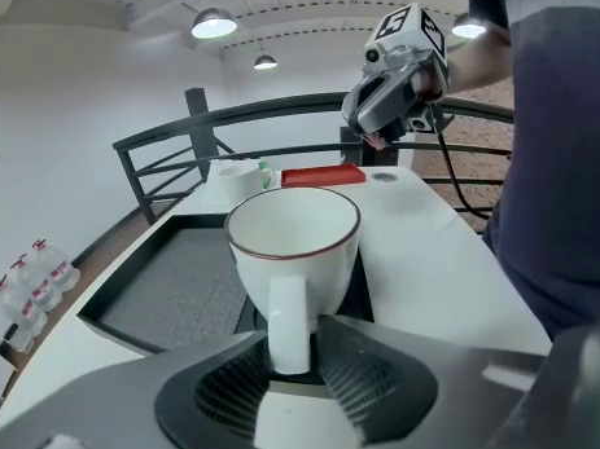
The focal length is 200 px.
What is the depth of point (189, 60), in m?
2.946
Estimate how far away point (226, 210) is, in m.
0.404
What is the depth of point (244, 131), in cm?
457.9
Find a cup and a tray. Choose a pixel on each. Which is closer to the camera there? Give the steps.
Cup: at (242, 180), depth ≈ 32.4 cm
Tray: at (175, 293), depth ≈ 20.4 cm
Comparison: 20.4 < 32.4
Answer: tray
